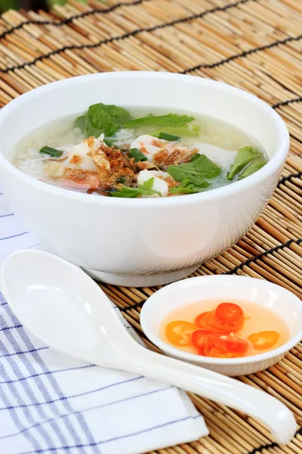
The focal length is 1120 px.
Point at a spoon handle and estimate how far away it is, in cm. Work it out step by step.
Position in the image: (219, 390)
Edge pixels: (136, 356), (296, 425)
Size in pixels = √((296 - 136)² + (425 - 356)²) = 174 px
Physical size ≈ 7.4 cm
Distance from the camera = focal length · physical size / size in pixels = 1120 · 7.4 / 174 = 47.6 cm
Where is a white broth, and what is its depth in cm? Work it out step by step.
Position in the image: (138, 153)
Edge pixels: (13, 151), (265, 153)
Size in pixels = √((265 - 13)² + (153 - 151)²) = 252 px
Physical size ≈ 13.1 cm
Distance from the camera = focal length · physical size / size in pixels = 1120 · 13.1 / 252 = 58.2 cm
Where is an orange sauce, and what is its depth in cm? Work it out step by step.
Position in the image: (248, 328)
Edge pixels: (164, 319), (286, 327)
Size in pixels = √((286 - 164)² + (327 - 319)²) = 122 px
Physical size ≈ 5.7 cm
Distance from the camera = focal length · physical size / size in pixels = 1120 · 5.7 / 122 = 52.3 cm
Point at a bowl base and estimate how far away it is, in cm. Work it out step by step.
Position in the image: (140, 278)
Edge pixels: (90, 277), (198, 268)
Size in pixels = √((198 - 90)² + (277 - 268)²) = 108 px
Physical size ≈ 5.4 cm
Distance from the camera = focal length · physical size / size in pixels = 1120 · 5.4 / 108 = 56.0 cm
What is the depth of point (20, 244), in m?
0.587
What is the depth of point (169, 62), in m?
0.765
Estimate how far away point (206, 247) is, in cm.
53.2
